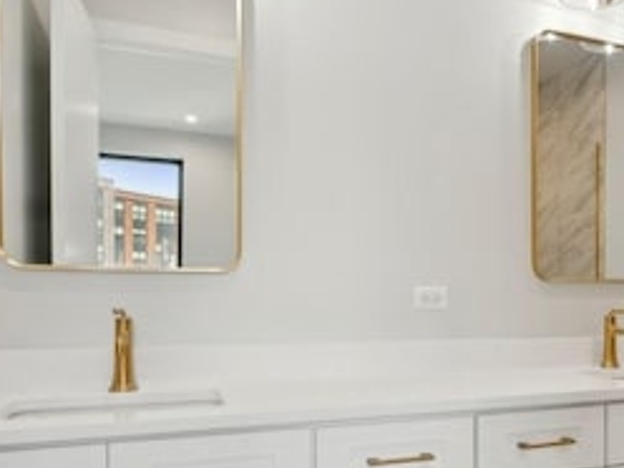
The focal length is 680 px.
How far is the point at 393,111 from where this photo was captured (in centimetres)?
212

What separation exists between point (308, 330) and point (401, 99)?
76cm

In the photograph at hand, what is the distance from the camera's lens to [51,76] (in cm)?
192

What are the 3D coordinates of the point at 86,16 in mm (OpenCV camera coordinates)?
(-527, -533, 1966)

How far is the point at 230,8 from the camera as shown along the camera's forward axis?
2015 millimetres

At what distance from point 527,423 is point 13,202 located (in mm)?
1351

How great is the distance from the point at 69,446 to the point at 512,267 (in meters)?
1.40

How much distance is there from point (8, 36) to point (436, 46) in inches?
44.6

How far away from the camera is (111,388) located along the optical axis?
1.78 metres

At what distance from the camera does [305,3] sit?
2.08 metres

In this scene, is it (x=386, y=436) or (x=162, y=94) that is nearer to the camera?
(x=386, y=436)

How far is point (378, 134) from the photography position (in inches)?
82.7

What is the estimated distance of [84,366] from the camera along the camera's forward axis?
1.84m

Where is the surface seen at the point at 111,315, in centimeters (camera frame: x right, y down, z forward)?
(-48, 22, 188)

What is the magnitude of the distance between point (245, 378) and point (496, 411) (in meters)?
0.71

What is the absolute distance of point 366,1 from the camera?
2.13m

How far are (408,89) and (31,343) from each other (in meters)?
1.24

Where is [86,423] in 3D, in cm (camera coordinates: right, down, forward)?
(-39, 36, 135)

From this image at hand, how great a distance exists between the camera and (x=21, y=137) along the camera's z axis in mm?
1894

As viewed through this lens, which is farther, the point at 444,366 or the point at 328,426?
the point at 444,366

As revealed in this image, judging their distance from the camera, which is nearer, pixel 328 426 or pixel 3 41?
pixel 328 426
